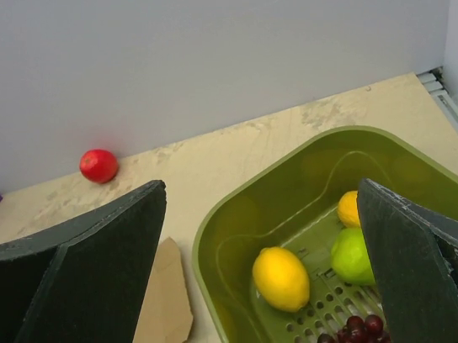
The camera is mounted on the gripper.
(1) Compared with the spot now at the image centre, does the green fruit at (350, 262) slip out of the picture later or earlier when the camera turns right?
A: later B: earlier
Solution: A: later
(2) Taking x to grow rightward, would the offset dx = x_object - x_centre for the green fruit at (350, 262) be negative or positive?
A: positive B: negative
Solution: A: positive
